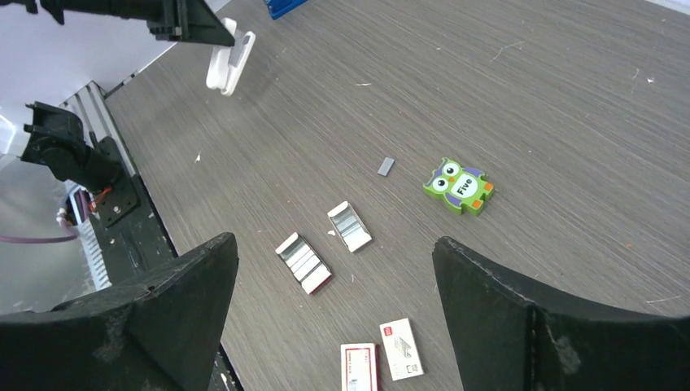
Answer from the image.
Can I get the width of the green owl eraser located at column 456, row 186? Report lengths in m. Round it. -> The green owl eraser located at column 456, row 186: about 0.07 m.
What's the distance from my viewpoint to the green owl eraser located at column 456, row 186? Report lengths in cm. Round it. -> Estimated at 41 cm.
